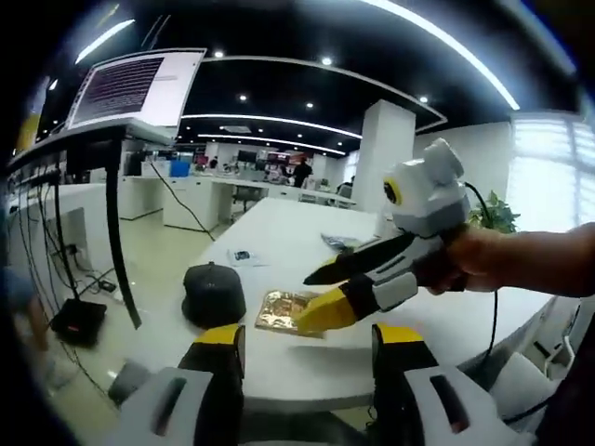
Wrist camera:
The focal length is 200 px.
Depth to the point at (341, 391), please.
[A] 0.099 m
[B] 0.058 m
A
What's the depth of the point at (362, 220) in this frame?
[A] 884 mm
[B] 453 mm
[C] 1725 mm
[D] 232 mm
A
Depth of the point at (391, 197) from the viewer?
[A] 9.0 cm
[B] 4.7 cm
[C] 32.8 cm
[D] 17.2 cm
D
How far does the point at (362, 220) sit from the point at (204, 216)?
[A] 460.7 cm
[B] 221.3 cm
B
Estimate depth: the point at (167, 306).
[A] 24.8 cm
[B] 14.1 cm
B
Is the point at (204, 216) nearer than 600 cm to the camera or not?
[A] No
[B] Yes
B
